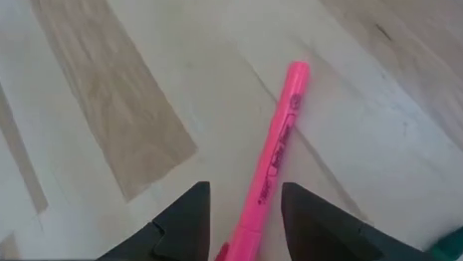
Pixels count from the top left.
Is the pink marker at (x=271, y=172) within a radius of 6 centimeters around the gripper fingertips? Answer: Yes
